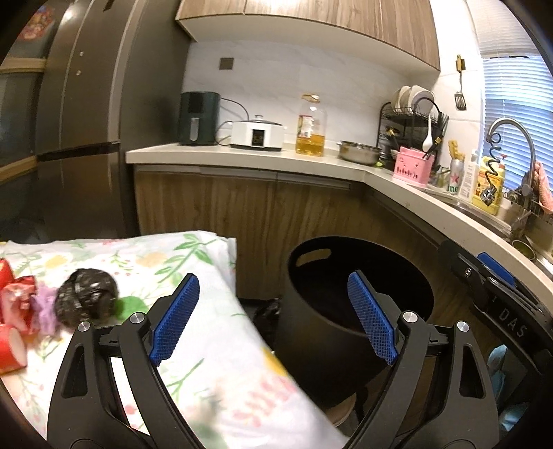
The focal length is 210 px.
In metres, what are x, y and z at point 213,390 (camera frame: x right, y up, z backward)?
(-0.062, -0.174, -0.155)

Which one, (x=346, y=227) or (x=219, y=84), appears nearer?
(x=346, y=227)

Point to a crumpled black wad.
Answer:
(86, 301)

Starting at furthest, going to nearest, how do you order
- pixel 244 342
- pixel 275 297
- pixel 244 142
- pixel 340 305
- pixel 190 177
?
1. pixel 275 297
2. pixel 244 142
3. pixel 190 177
4. pixel 340 305
5. pixel 244 342

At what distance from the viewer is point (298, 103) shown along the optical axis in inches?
44.68

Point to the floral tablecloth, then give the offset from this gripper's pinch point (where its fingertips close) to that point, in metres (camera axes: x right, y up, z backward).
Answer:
(214, 345), offset (-0.071, -0.116, -0.082)

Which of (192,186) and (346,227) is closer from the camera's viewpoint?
(192,186)

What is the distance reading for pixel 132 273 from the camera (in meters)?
0.299

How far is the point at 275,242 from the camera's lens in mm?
873

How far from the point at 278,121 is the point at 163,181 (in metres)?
0.764

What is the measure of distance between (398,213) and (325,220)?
332mm

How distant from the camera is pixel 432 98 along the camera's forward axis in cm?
75.8

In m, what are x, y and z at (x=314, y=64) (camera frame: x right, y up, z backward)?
(0.251, 0.970, -1.036)

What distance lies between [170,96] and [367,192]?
44.60 inches

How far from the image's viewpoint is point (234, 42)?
959mm

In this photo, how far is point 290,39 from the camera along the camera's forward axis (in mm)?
920

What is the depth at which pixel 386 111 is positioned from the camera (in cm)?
111.2

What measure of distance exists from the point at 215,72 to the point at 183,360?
55.25 inches

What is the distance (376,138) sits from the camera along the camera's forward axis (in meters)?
1.229
